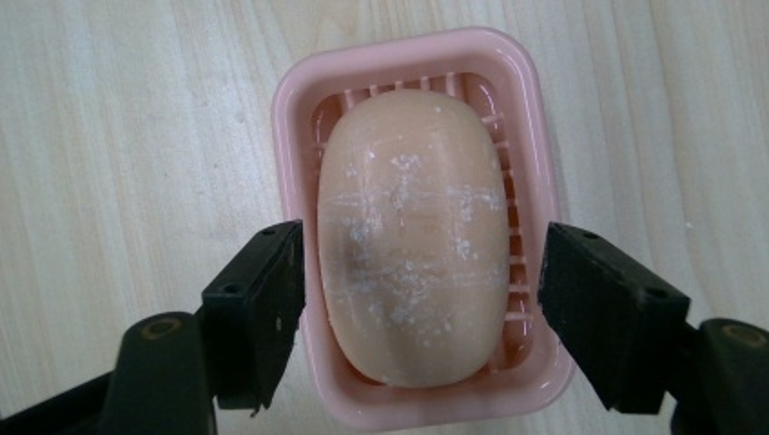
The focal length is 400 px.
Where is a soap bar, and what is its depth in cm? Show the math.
Position in the image: (414, 247)
Opposite edges: (404, 91), (422, 386)
Apparent size = sqrt((422 - 404)^2 + (386 - 91)^2) = 296 px
Actual size ≈ 8.8 cm
Depth = focal length * actual size / apparent size = 400 * 8.8 / 296 = 11.9 cm
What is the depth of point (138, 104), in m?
0.160
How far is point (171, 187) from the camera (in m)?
0.160
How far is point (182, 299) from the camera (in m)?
0.160
